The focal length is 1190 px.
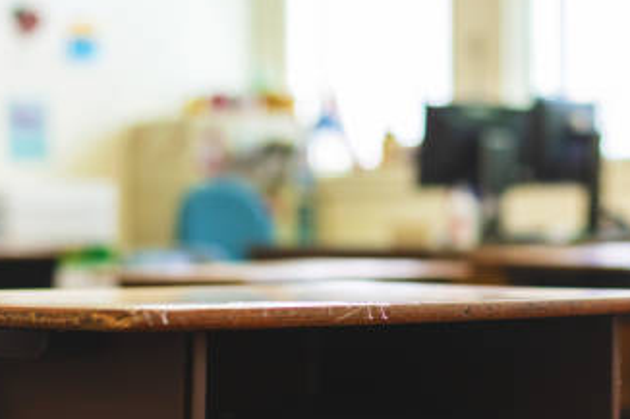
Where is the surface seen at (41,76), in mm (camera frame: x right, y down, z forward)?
(-1241, -607, 5569)

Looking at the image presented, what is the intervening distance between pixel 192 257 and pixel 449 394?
11.0 feet

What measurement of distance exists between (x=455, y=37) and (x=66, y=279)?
2.06 meters

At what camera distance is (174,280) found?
7.08 feet

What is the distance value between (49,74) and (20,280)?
281 centimetres

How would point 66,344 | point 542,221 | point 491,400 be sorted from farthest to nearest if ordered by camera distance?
point 542,221, point 491,400, point 66,344

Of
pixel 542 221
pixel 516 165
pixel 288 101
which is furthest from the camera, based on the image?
pixel 288 101

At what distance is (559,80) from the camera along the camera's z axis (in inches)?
205

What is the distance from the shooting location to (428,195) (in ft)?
17.8

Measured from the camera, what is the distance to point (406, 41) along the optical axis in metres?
5.87

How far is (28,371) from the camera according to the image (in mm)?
1102

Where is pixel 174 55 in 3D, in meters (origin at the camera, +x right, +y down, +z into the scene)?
(-0.70, -0.77, 6.06)

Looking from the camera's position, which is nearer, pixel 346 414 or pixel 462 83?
pixel 346 414

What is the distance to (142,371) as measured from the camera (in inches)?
38.3

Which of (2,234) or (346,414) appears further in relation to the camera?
(2,234)

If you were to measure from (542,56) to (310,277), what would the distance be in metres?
3.36

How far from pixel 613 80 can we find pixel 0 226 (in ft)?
8.76

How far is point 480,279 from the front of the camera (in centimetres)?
310

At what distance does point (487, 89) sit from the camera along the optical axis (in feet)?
17.4

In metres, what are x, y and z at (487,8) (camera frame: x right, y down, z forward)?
(0.78, -0.90, 5.30)

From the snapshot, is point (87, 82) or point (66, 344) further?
point (87, 82)

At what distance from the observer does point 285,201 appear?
573 centimetres

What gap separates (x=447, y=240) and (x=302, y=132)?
5.54ft
